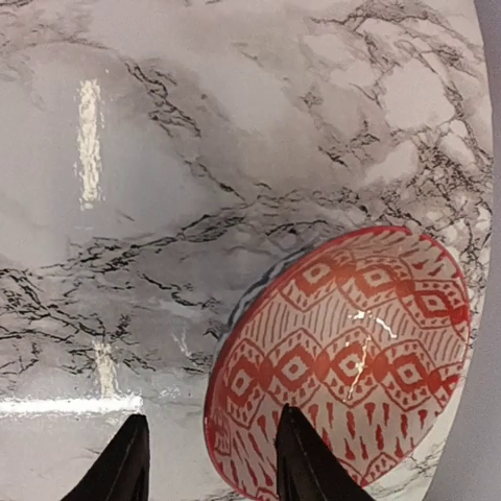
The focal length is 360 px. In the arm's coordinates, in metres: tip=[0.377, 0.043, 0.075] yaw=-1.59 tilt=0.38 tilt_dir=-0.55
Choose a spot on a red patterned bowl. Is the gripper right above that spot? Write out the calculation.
Red patterned bowl: pixel (354, 338)
Spot straight below the gripper: (178, 346)
Error right in the picture: about 0.083 m
Error up in the picture: about -0.001 m
Picture right, in the arm's axes = (cos(yaw), sin(yaw)) = (cos(-1.59), sin(-1.59)) = (-0.019, -1.000)
Picture up, in the arm's axes = (-sin(yaw), cos(yaw)) = (1.000, -0.019)
Move = error right * picture right + error up * picture up = 0.083 * (-0.019, -1.000) + (-0.001) * (1.000, -0.019) = (-0.003, -0.083) m
Target = tip + move = (0.377, 0.043) + (-0.003, -0.083) = (0.374, -0.040) m
Distance to move = sqrt((-0.003)^2 + (-0.083)^2) = 0.083 m
Lined up (within 0.02 m)? 0.083 >= 0.02, so no
